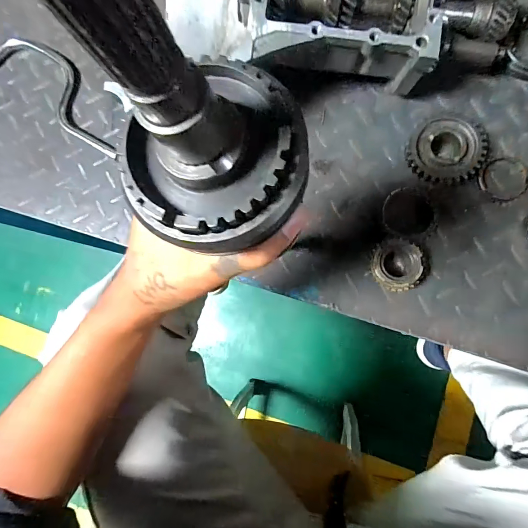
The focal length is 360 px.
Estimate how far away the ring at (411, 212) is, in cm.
39.6
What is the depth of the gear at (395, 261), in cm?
38.3
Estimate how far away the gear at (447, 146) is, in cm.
39.0
